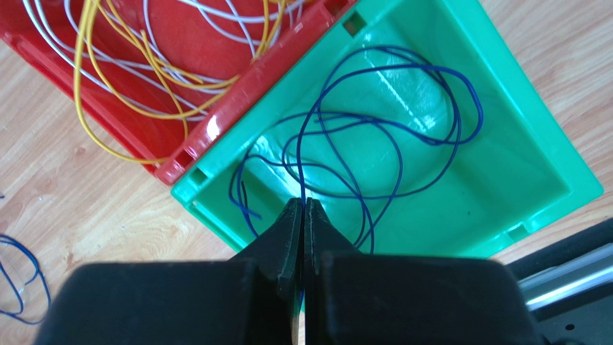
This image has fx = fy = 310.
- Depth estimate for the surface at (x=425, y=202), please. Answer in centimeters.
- Roughly 19.8 centimeters from the viewpoint.
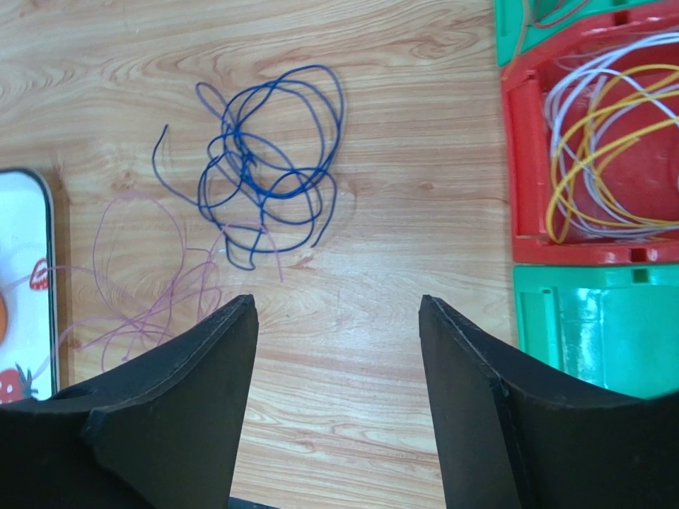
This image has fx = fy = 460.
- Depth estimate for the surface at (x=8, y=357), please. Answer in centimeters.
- Roughly 47.9 centimeters from the viewpoint.
